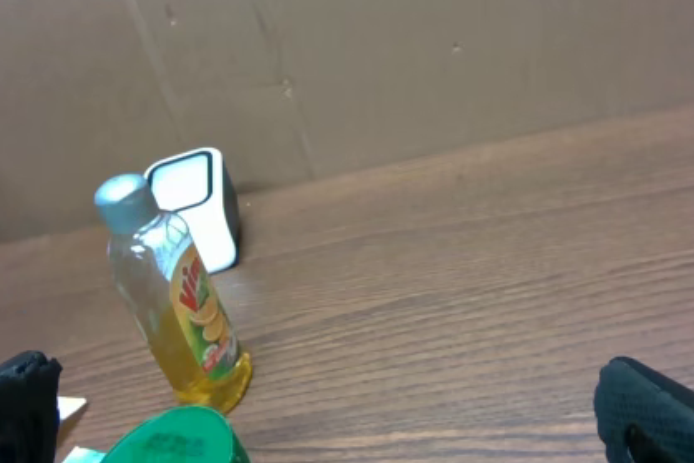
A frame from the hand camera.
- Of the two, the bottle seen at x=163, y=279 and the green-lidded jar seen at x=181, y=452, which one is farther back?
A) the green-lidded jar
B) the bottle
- B
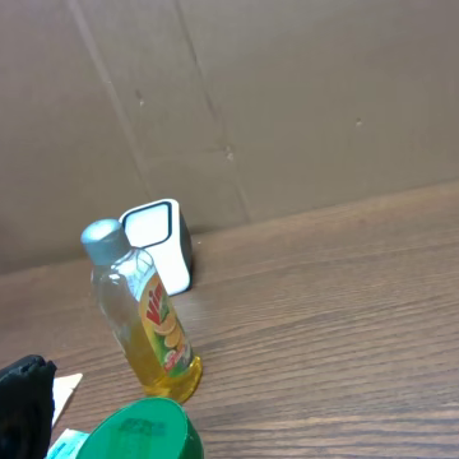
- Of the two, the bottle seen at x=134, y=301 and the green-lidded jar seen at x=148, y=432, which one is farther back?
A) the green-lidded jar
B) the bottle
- B
